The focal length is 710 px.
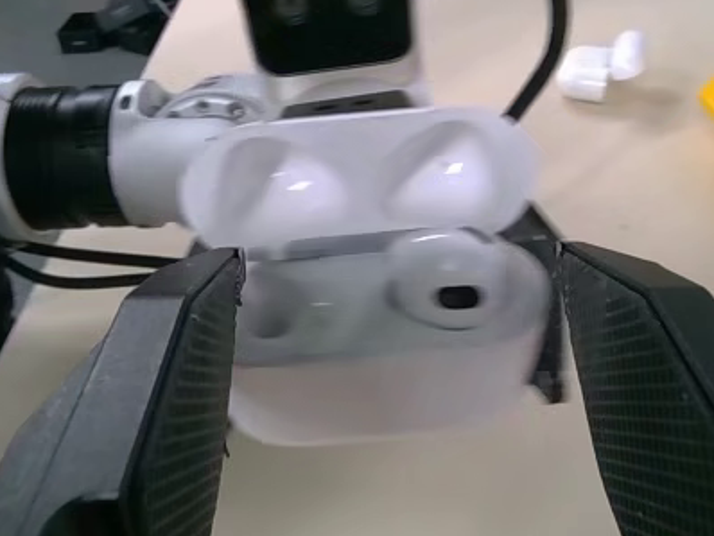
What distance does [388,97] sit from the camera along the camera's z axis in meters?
0.183

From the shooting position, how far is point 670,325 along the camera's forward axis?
7.2 cm

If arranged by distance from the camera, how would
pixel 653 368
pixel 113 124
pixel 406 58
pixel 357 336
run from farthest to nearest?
pixel 113 124
pixel 406 58
pixel 357 336
pixel 653 368

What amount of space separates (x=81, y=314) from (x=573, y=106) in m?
0.323

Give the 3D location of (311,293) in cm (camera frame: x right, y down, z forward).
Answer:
(-0.8, 0.4, 12.5)

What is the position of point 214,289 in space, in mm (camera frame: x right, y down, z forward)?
(-17, 2, 84)

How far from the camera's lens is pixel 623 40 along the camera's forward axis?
442 mm

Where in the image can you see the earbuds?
[445, 294]

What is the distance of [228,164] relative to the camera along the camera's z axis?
0.137 metres

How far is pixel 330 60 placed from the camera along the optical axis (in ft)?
0.563

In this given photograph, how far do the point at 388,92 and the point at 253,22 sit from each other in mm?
39

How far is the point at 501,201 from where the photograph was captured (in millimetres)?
137

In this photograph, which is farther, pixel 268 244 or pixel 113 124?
pixel 113 124

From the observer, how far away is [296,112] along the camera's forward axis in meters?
0.184

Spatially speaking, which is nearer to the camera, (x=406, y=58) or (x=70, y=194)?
(x=406, y=58)

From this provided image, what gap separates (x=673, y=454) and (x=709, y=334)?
0.041 ft

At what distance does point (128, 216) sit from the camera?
0.863ft
